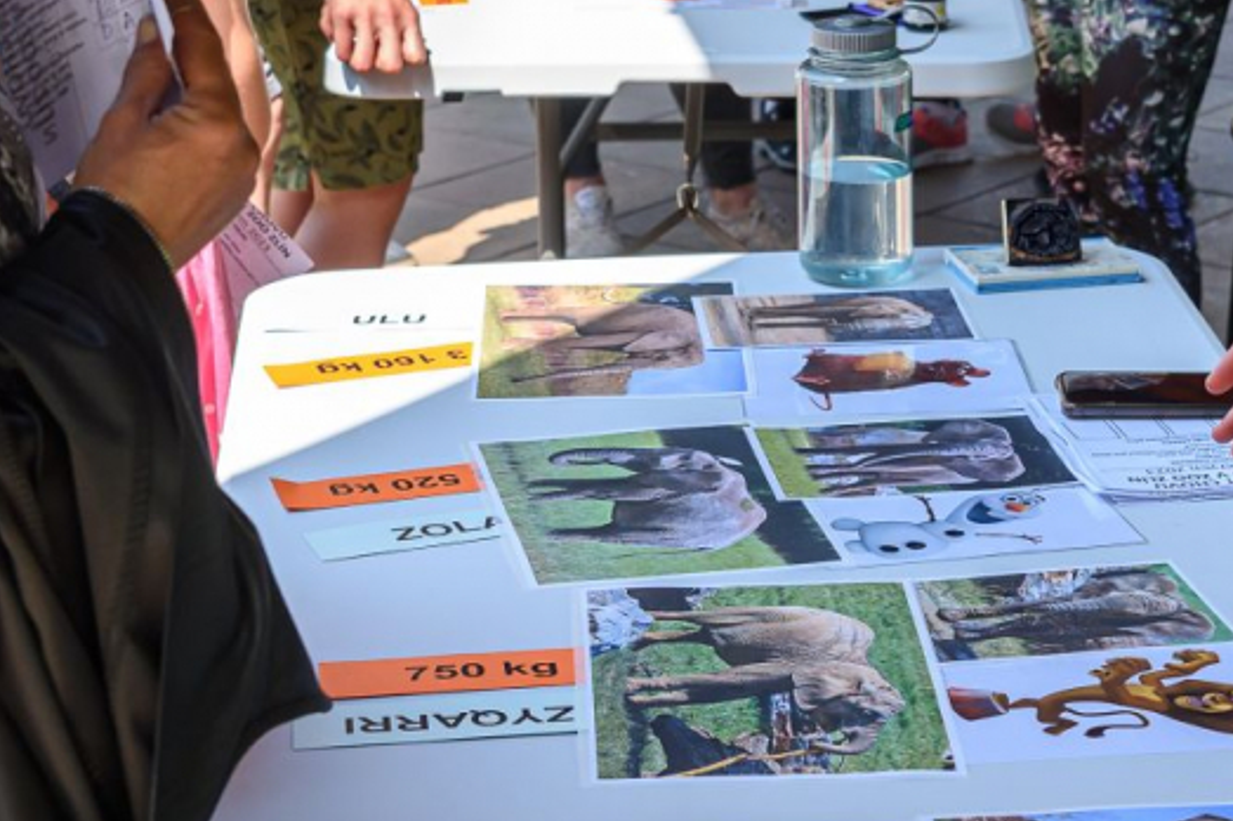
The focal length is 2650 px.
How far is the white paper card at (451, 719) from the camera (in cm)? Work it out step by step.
Opposite edges: (291, 727), (577, 712)
Actual size ≈ 16.3 cm
Apparent size = √((577 - 291)² + (727 - 712)²) = 286 px
Depth = focal length · actual size / apparent size = 2650 · 16.3 / 286 = 151.0 cm
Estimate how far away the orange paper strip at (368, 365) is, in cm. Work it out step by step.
Opposite edges: (268, 377), (472, 353)
Actual size ≈ 16.0 cm
Apparent size = √((472 - 268)² + (377 - 353)²) = 205 px
Depth = focal length · actual size / apparent size = 2650 · 16.0 / 205 = 206.8 cm
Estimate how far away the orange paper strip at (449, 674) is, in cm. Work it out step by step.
Opposite edges: (321, 681), (577, 665)
Actual size ≈ 15.1 cm
Apparent size = √((577 - 321)² + (681 - 665)²) = 256 px
Depth = focal length · actual size / apparent size = 2650 · 15.1 / 256 = 156.3 cm
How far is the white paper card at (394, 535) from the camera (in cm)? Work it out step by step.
Opposite edges: (310, 547), (503, 521)
Actual size ≈ 12.9 cm
Apparent size = √((503 - 310)² + (547 - 521)²) = 195 px
Depth = focal length · actual size / apparent size = 2650 · 12.9 / 195 = 175.3 cm
